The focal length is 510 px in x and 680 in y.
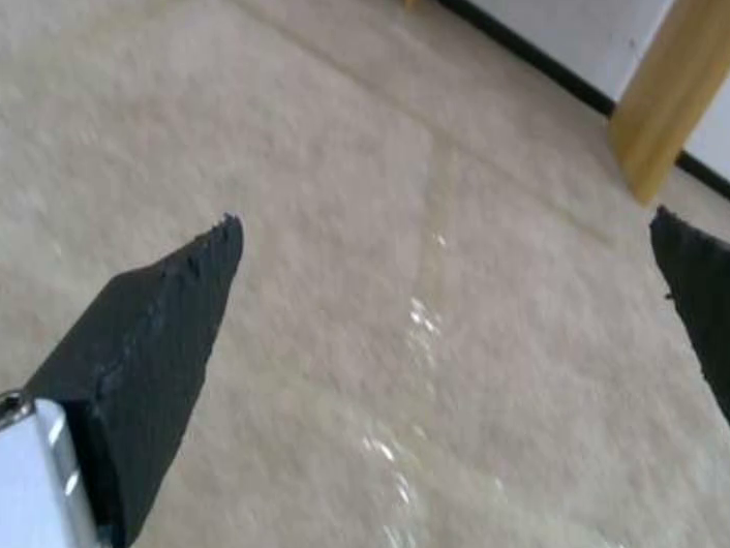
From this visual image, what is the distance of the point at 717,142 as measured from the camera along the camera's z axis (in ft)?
5.381

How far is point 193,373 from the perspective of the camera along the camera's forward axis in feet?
0.322

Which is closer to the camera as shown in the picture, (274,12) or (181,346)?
(181,346)

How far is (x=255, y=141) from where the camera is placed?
742 millimetres

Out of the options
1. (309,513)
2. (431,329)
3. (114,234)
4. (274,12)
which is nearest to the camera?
(309,513)

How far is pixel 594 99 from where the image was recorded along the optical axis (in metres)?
1.665

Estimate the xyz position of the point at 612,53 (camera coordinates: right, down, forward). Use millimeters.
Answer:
(844, -563, 1612)

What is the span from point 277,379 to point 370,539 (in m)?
0.146

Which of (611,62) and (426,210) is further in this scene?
(611,62)

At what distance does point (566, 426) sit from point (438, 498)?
0.231 m

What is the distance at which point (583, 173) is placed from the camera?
4.068ft

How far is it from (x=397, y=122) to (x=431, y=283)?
351 millimetres

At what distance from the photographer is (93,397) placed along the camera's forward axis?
70 mm

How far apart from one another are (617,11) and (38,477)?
1.855 m

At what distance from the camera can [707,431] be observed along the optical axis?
761mm

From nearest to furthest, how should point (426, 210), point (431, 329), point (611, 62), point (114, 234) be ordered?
1. point (114, 234)
2. point (431, 329)
3. point (426, 210)
4. point (611, 62)

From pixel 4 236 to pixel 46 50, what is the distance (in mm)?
276

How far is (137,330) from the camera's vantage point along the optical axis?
7.9cm

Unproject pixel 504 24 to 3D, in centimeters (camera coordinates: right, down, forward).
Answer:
(47.8, -64.1, 165.3)

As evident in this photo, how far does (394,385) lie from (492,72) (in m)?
1.054

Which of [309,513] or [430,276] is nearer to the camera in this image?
[309,513]

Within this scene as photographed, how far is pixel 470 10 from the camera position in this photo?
1642 mm

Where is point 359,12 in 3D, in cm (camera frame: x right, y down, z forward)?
(-1.2, -49.6, 125.3)
